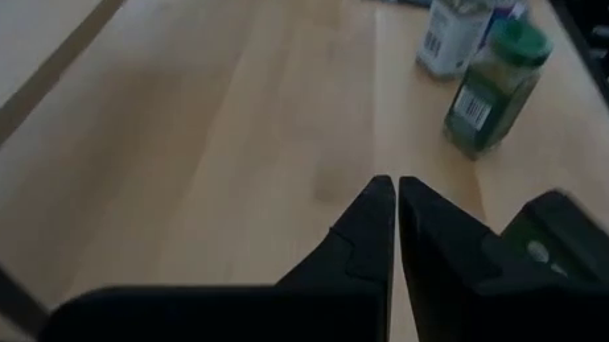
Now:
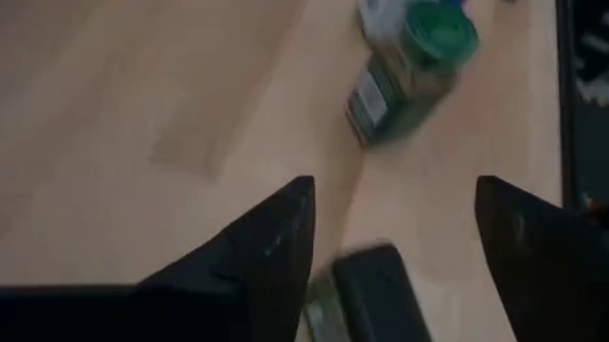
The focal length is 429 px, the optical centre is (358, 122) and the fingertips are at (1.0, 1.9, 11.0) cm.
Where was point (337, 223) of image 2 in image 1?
[480, 214]
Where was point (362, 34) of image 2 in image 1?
[430, 76]
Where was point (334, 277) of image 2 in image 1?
[531, 219]
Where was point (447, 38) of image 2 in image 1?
[530, 40]
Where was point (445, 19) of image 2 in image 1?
[525, 27]
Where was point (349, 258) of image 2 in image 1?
[535, 201]
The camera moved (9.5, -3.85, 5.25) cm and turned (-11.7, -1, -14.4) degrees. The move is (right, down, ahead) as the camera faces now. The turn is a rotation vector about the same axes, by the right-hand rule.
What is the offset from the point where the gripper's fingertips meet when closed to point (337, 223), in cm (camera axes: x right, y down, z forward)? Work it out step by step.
Match in image 1: (480, 214)
Lens distortion: small
Corrected for the turn = (480, 214) rotated by (11.7, 1, 14.4) degrees = (469, 154)
Shift in x = 469 - 337 = 132 px
Pixels from centre = 469 - 358 = 111 px
Depth = (focal length * move right - pixels from centre * move ahead) / shift = (429 * 9.5 - 111 * 5.25) / 132 = (4075.5 - 582.75) / 132 = 3492.75 / 132 = 26.5 cm
Right of the camera = (x - centre x) * depth / focal length = (337 - 358) * 26.5 / 429 = -1.3 cm
Down from the camera = (y - centre y) * depth / focal length = (223 - 122) * 26.5 / 429 = 6.2 cm
Offset = (right, down, depth) - fingertips = (-1.3, 6.2, 26.5) - (1.0, 1.9, 11.0) = (-2.3, 4.3, 15.5) cm
Is that point where the fingertips would close? no
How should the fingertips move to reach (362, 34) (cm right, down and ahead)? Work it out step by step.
Match in image 1: (430, 76)
Lens distortion: small
Corrected for the turn = (430, 76) rotated by (11.7, 1, 14.4) degrees = (462, 6)
Shift in x = 462 - 362 = 100 px
Pixels from centre = 462 - 358 = 104 px
Depth = (focal length * move right - pixels from centre * move ahead) / shift = (429 * 9.5 - 104 * 5.25) / 100 = (4075.5 - 546) / 100 = 3529.5 / 100 = 35.3 cm
Right of the camera = (x - centre x) * depth / focal length = (362 - 358) * 35.3 / 429 = 0.3 cm
Down from the camera = (y - centre y) * depth / focal length = (34 - 122) * 35.3 / 429 = -7.2 cm
Offset = (right, down, depth) - fingertips = (0.3, -7.2, 35.3) - (1.0, 1.9, 11.0) = (-0.7, -9.1, 24.3) cm
Is that point where the fingertips would close? no
